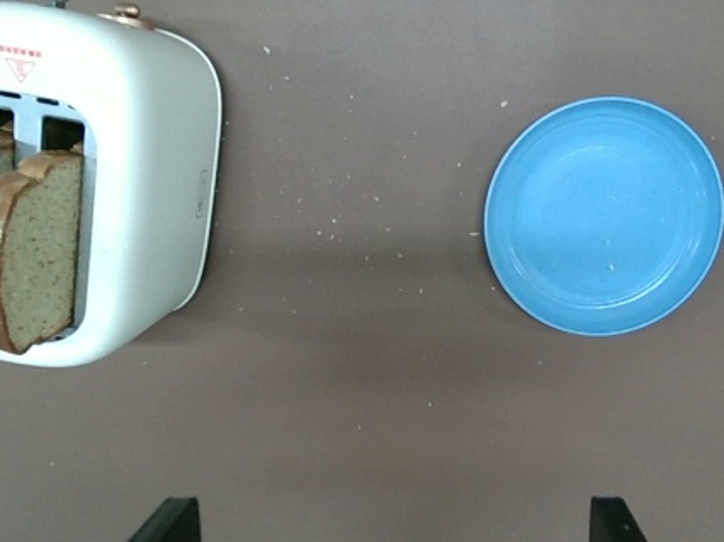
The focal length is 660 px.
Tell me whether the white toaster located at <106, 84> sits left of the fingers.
yes
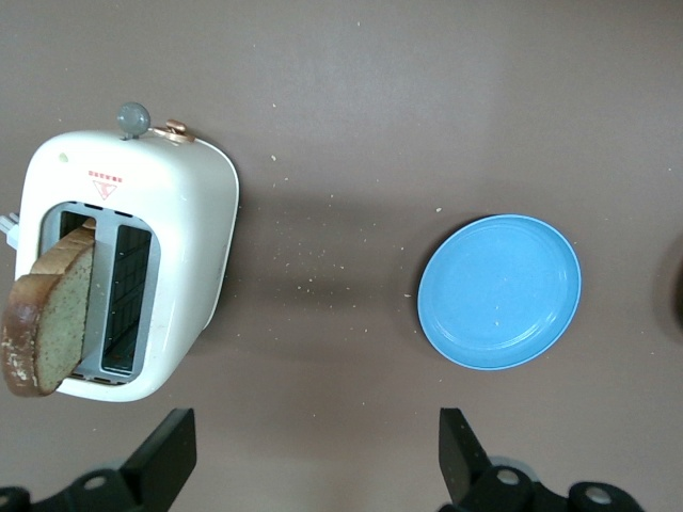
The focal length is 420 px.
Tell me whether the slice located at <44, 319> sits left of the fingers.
yes
